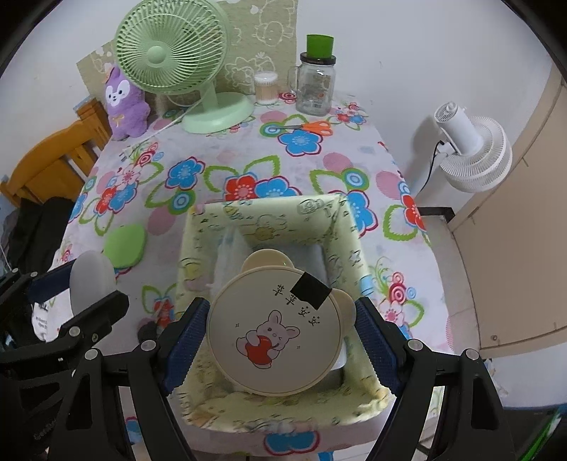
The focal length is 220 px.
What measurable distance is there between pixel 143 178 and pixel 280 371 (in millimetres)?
419

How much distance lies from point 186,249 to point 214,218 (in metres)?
0.044

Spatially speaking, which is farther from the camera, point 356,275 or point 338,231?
point 338,231

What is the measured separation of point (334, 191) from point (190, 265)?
0.240m

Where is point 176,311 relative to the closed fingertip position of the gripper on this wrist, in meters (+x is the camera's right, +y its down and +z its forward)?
(-0.085, 0.018, 0.024)

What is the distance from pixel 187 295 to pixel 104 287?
0.074 m

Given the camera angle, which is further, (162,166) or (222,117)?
(222,117)

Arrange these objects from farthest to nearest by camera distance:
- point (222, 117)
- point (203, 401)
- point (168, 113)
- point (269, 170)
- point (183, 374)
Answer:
point (168, 113), point (222, 117), point (269, 170), point (203, 401), point (183, 374)

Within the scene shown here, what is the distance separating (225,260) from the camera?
199mm

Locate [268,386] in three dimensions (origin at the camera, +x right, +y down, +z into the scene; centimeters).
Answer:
(-0.7, 7.9, 10.1)

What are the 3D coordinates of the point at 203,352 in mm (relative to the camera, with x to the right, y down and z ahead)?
(-70, 98, 168)

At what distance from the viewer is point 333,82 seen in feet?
1.158

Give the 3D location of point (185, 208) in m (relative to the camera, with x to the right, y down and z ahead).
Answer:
(-0.151, -0.054, 0.317)

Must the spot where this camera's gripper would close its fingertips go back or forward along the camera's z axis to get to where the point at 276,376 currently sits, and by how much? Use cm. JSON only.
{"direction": "back", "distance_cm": 2.7}

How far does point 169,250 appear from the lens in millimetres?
285

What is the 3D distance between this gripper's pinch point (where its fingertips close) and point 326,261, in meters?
0.130

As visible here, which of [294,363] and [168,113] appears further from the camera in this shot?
[168,113]

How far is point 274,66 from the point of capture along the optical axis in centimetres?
41.8

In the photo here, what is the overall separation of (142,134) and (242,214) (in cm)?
46.8

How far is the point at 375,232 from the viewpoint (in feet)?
0.958

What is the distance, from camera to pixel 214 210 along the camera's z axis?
7.81 inches

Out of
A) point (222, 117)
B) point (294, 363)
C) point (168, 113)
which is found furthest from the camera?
point (168, 113)

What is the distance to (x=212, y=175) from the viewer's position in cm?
34.6

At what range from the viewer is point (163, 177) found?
0.351 meters

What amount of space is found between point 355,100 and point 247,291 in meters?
0.577

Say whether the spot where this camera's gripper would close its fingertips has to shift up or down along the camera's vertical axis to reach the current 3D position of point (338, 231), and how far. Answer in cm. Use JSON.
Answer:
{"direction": "up", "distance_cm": 4.7}

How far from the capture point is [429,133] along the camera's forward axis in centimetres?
59.6
